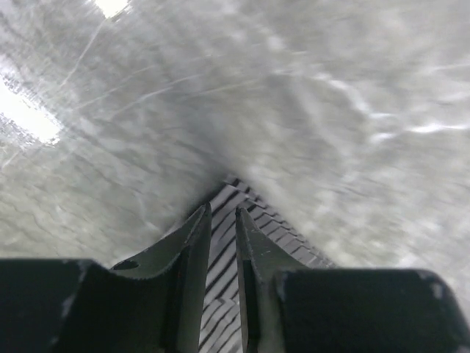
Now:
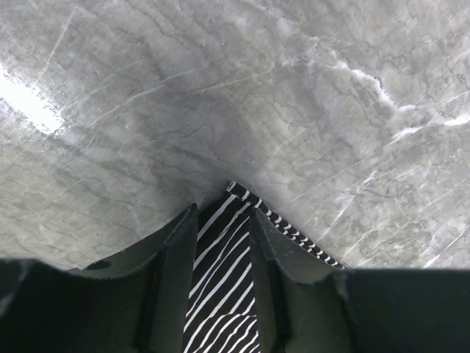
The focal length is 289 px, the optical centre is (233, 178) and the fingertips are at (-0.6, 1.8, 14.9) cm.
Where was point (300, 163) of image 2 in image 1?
[288, 161]
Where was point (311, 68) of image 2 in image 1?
[296, 78]
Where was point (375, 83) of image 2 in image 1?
[351, 93]
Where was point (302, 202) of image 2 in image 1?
[290, 197]
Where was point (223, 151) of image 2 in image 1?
[221, 147]
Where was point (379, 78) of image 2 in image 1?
[355, 89]
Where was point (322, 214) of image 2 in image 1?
[307, 208]
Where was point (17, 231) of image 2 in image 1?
[36, 211]
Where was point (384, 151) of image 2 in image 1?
[360, 153]
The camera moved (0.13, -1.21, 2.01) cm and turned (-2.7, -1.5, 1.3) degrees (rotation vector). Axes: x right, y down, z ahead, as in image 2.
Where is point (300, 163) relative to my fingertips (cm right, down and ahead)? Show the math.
Same point in image 1: (288, 161)
Lens distortion: small
With the camera's turn undone = (288, 161) rotated by (2.7, 1.5, -1.3) degrees = (296, 146)
Shift in y = 146 - 163 = -17 px
Pixels from centre = 146 - 178 = -32 px
Depth = (focal length * move down - pixels from centre * move ahead) / shift = (289 * (-1.21) - (-32) * 2.01) / (-17) = (-349.69 - (-64.32)) / (-17) = -285.37 / (-17) = 16.8 cm
Right of the camera = (x - centre x) * depth / focal length = (300 - 233) * 16.8 / 289 = 3.9 cm
Down from the camera = (y - centre y) * depth / focal length = (163 - 178) * 16.8 / 289 = -0.9 cm
From the fingertips = (right, down, depth) - fingertips = (3.9, -0.9, 16.8) - (-0.6, 1.8, 14.9) = (4.5, -2.7, 1.9) cm
Between the fingers? no
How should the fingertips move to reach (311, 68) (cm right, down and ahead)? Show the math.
Same point in image 1: (296, 78)
Lens distortion: small
With the camera's turn undone = (296, 78) rotated by (2.7, 1.5, -1.3) degrees = (303, 60)
Shift in x = 303 - 311 = -8 px, too small to triangulate
Estimated depth: about 13.5 cm
Right of the camera = (x - centre x) * depth / focal length = (311 - 233) * 13.5 / 289 = 3.6 cm
Down from the camera = (y - centre y) * depth / focal length = (68 - 178) * 13.5 / 289 = -5.1 cm
From the fingertips = (right, down, depth) - fingertips = (3.6, -5.1, 13.5) - (-0.6, 1.8, 14.9) = (4.2, -6.9, -1.4) cm
Between the fingers? no
